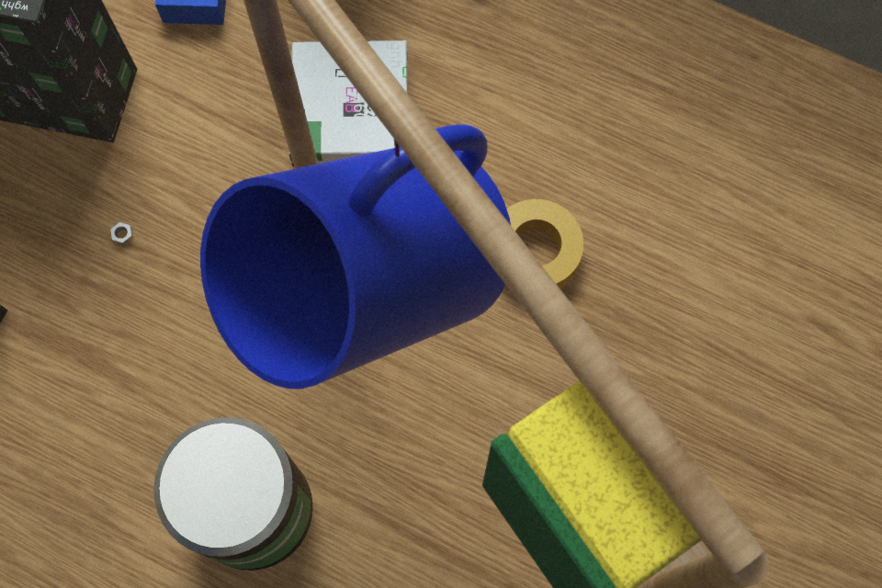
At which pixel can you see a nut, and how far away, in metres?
(118, 230), 0.780 metres

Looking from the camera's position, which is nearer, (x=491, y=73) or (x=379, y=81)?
(x=379, y=81)

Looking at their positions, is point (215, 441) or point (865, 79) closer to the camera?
point (215, 441)

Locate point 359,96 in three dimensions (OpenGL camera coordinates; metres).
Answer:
(-0.054, 0.131, -0.779)

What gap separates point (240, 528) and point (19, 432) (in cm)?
20.8

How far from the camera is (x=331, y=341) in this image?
0.50 meters

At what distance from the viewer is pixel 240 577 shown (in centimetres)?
71.6

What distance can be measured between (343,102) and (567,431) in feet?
1.51

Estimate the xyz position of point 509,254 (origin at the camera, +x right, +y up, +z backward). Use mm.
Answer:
(21, 12, -363)

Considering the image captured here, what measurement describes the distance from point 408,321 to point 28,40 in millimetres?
350

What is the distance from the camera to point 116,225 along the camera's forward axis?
77.7 centimetres

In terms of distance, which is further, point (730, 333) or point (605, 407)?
point (730, 333)

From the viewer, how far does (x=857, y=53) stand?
1.07 m

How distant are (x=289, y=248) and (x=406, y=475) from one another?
10.50 inches

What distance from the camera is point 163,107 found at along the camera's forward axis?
0.81m

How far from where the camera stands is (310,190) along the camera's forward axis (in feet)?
1.41

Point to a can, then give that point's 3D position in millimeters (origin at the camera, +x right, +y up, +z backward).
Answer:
(232, 494), at (-110, -106, -621)

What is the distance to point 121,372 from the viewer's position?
2.474ft

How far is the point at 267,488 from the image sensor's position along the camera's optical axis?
2.041 ft
